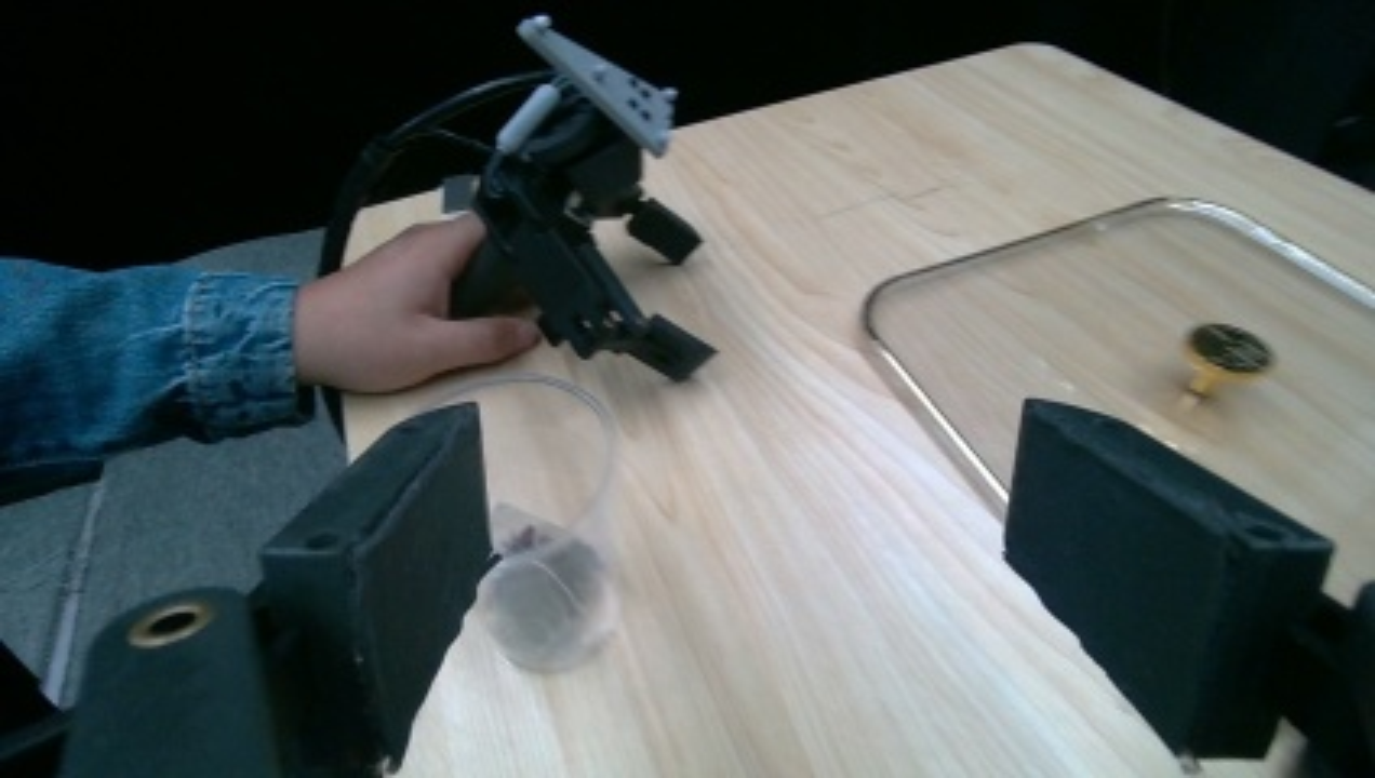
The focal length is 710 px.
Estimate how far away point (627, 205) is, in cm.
38.3
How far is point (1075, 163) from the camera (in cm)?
46.8
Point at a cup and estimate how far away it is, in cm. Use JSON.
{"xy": [546, 604], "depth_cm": 22.7}
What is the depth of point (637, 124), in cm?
28.4
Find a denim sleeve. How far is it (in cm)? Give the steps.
Pixel: (144, 348)
Edge pixels: (157, 267), (157, 442)
Apparent size = 442 - 267 = 175 px
True size: about 7.8 cm
Depth = focal length * true size / apparent size = 710 * 7.8 / 175 = 31.6 cm
